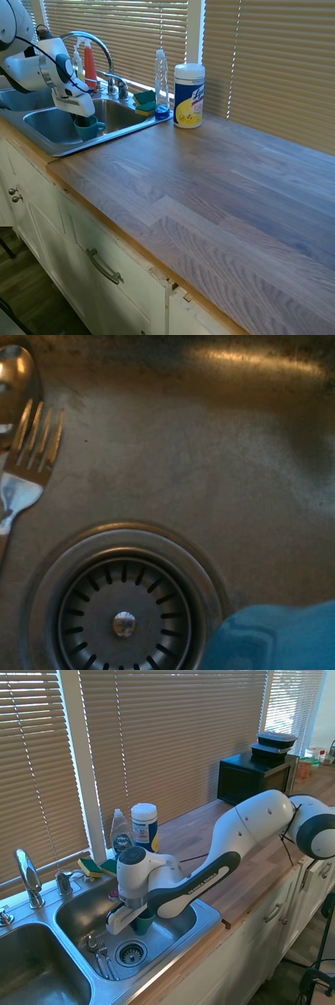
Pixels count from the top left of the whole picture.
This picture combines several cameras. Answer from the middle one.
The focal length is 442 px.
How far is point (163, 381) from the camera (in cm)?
29.8
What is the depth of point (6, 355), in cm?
28.5
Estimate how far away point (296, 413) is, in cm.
29.6
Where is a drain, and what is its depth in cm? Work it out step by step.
Pixel: (124, 614)
Edges: (26, 596), (225, 596)
Span in the image = 225 − 26 = 199 px
Actual span ≈ 11.9 cm
Distance = focal length × actual span ÷ span in the image = 442 × 11.9 ÷ 199 = 26.4 cm
